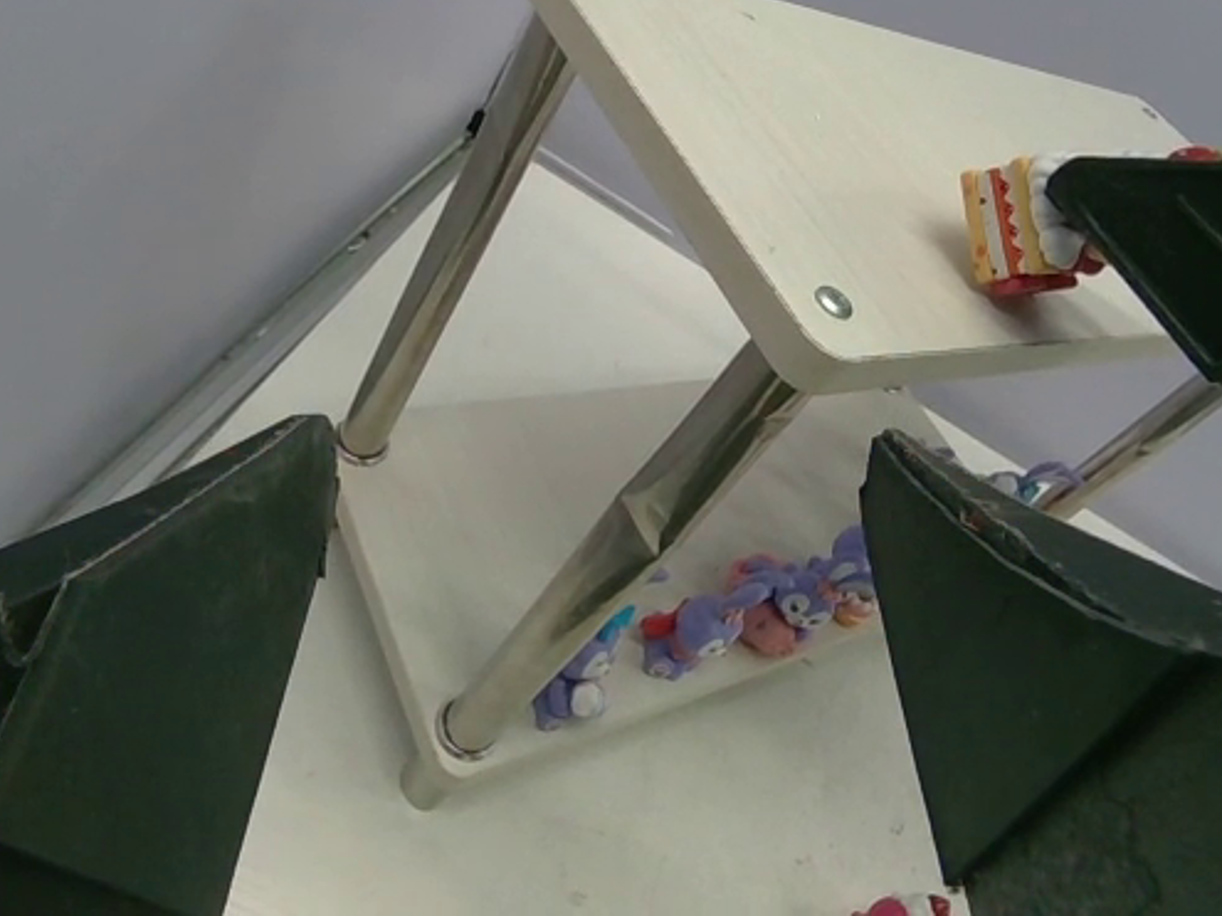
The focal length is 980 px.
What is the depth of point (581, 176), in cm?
92.8
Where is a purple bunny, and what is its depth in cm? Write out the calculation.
Location: (687, 633)
Opposite edges: (692, 597), (716, 654)
Apparent size = √((716 - 692)² + (654 - 597)²) = 62 px
True size ≈ 3.0 cm
Depth = focal length × true size / apparent size = 980 × 3.0 / 62 = 47.4 cm
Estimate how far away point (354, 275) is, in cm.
70.2
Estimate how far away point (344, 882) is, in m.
0.429
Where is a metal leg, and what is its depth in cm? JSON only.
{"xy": [746, 408], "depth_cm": 27.9}
